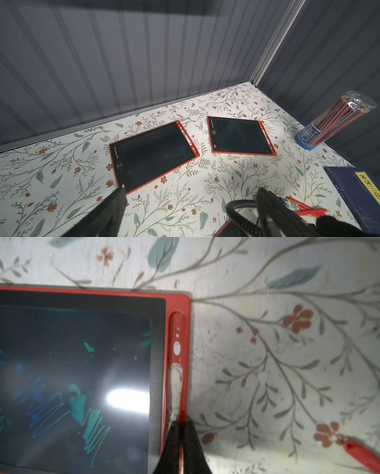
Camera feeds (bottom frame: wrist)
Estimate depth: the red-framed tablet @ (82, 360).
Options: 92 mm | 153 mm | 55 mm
92 mm
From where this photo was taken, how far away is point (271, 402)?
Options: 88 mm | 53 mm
88 mm
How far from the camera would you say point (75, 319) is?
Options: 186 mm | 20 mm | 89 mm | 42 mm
89 mm
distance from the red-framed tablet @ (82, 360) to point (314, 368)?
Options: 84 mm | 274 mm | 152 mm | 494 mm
152 mm
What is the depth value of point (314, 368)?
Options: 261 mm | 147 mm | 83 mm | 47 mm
83 mm
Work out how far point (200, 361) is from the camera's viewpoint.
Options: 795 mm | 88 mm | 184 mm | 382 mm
88 mm
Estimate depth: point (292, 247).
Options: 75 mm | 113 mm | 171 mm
75 mm
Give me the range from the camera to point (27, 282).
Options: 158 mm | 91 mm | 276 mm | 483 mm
91 mm
